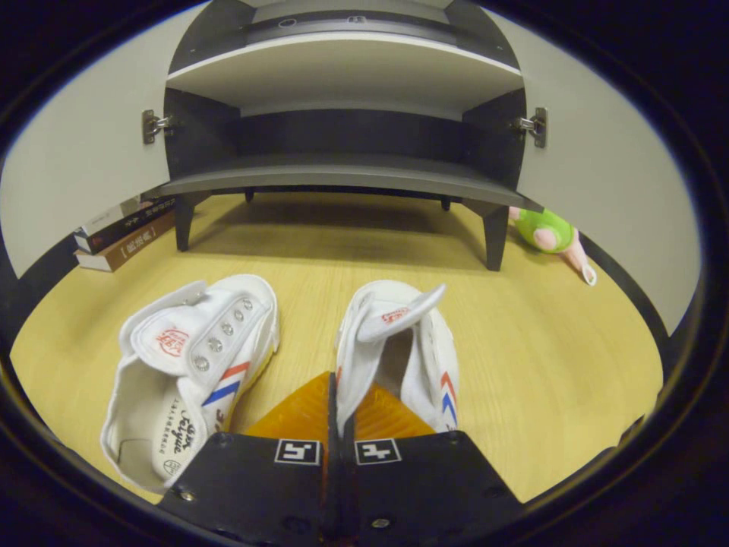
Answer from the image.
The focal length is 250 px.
Which is farther away in this picture, the shoe cabinet located at (x=342, y=175) or the point at (x=522, y=298)?
Answer: point at (x=522, y=298)
how far is it the shoe cabinet located at (x=342, y=175) to the point at (x=173, y=286)
(Unit: m) Number only.
Answer: 0.240
Is it the case that the point at (x=199, y=330) is closer to the camera than the point at (x=173, y=286)? True or false?
Answer: True.
Tell me which of the point at (x=162, y=394) and the point at (x=310, y=127) is more distant from the lens.
Answer: point at (x=310, y=127)
Give me the depth of the point at (x=361, y=276). (Unit: m) Number only.
Answer: 0.281
How far into the scene is the point at (x=512, y=249), counting from the camera, in m? Number only.
Answer: 0.393
In the actual world, the point at (x=310, y=127) is how far from the point at (x=361, y=276), in m? Number only.
Answer: 0.382
